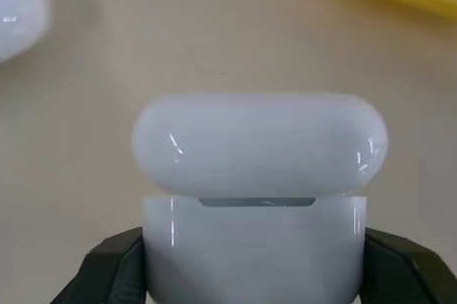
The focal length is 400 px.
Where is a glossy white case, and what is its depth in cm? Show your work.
Location: (260, 245)
Opposite edges: (144, 209), (365, 209)
Apparent size = 365 - 144 = 221 px
Actual size: about 4.7 cm
Depth = focal length * actual size / apparent size = 400 * 4.7 / 221 = 8.5 cm
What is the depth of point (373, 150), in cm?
7.5
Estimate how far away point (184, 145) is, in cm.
7.6
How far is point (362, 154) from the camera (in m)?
0.075
